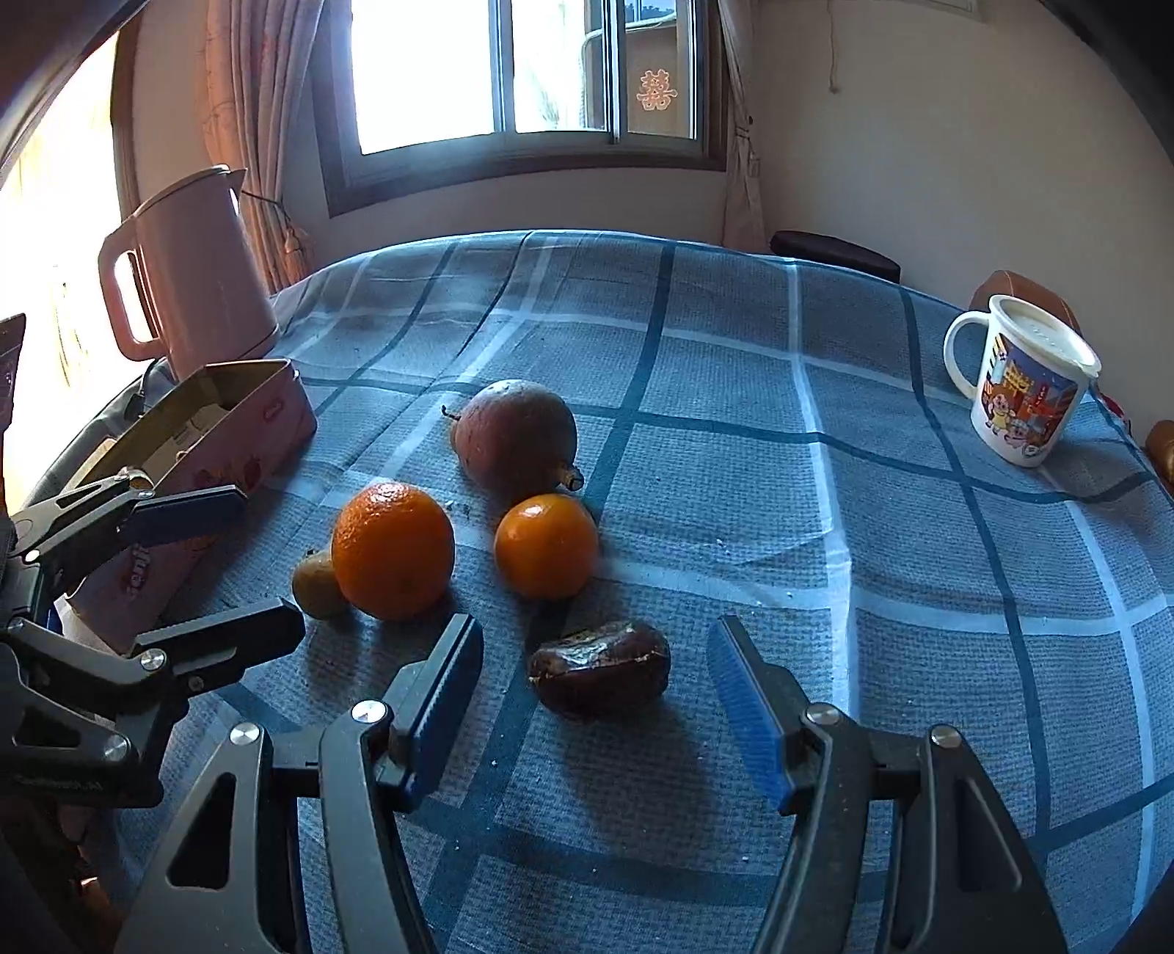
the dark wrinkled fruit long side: 3.6 centimeters
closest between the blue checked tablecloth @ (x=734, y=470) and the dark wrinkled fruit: The dark wrinkled fruit
